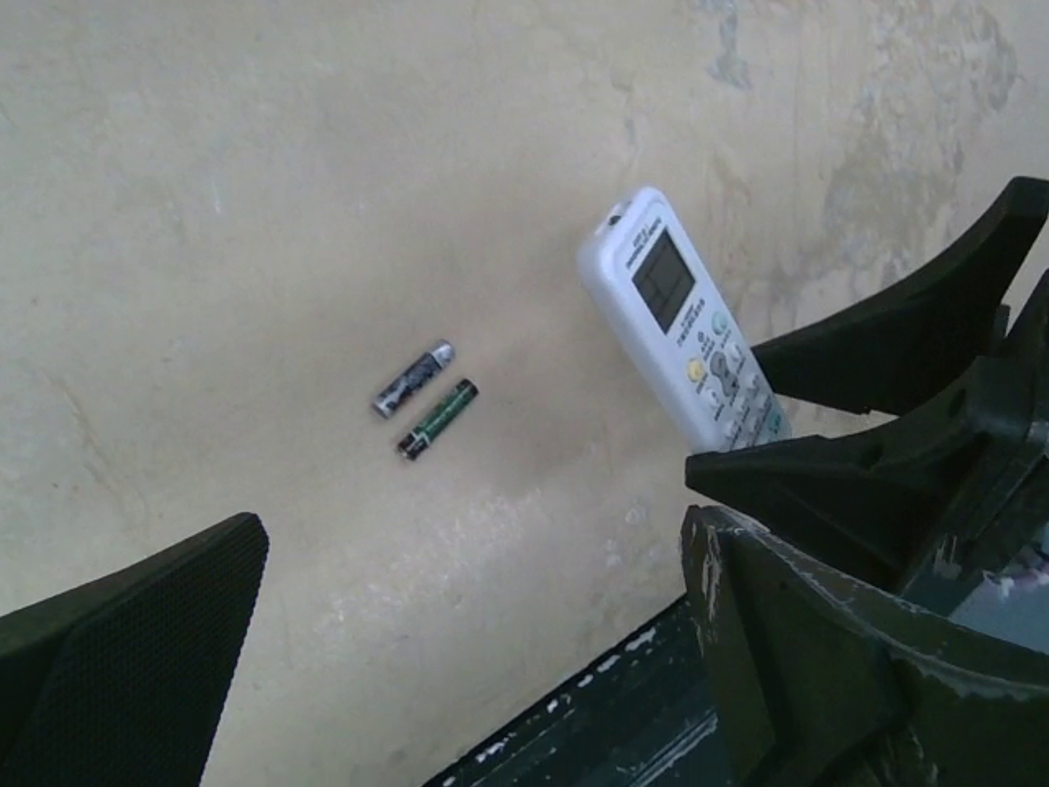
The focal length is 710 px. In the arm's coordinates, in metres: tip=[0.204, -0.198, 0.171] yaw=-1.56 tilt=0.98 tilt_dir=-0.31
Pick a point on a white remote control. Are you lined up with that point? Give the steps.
White remote control: pixel (646, 279)
Spot straight below the gripper: (331, 483)
Gap right in the image ≈ 0.081 m
Gap up in the image ≈ 0.071 m
Image right, in the arm's axes = (cos(yaw), sin(yaw)) = (cos(-1.56), sin(-1.56)) = (0.011, -1.000)
Image up, in the arm's axes = (-sin(yaw), cos(yaw)) = (1.000, 0.011)
Move = gap right * image right + gap up * image up = 0.081 * (0.011, -1.000) + 0.071 * (1.000, 0.011) = (0.072, -0.080) m
Target = tip + move = (0.204, -0.198) + (0.072, -0.080) = (0.276, -0.278) m
Length of the move = sqrt(0.072^2 + (-0.080)^2) = 0.108 m
Lined up (within 0.02 m)? 0.108 >= 0.02, so no
